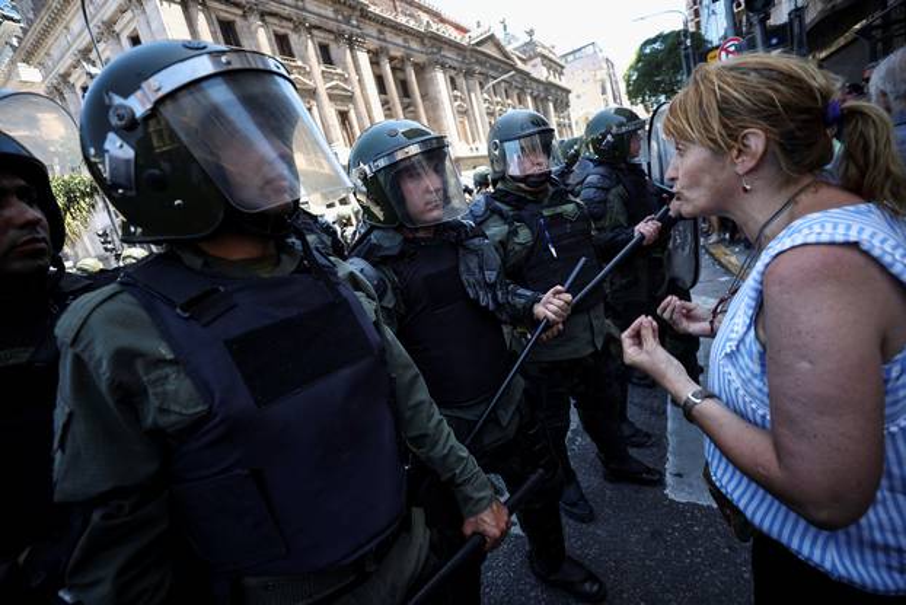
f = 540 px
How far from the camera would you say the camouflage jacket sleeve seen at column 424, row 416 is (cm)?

105.1 cm, roughly.

